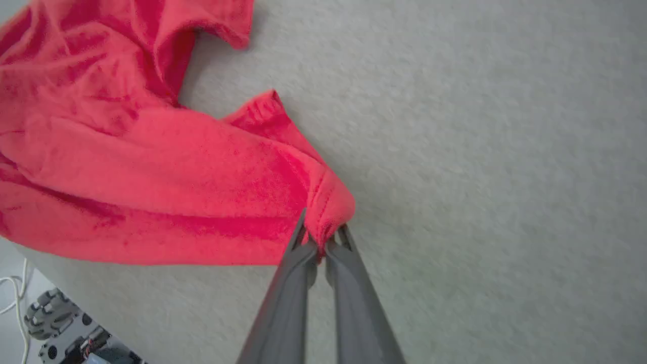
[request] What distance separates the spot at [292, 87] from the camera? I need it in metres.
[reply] The spot at [292, 87] sits about 0.172 metres away.
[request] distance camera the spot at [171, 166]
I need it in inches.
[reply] Its depth is about 6.6 inches.
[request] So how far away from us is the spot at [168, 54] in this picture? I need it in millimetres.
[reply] The spot at [168, 54] sits about 181 millimetres away.
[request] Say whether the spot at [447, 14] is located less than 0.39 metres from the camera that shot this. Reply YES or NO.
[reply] YES
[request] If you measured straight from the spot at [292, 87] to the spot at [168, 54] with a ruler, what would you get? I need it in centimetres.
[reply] Around 9.8 centimetres.
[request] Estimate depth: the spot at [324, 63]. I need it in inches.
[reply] Looks like 6.7 inches.
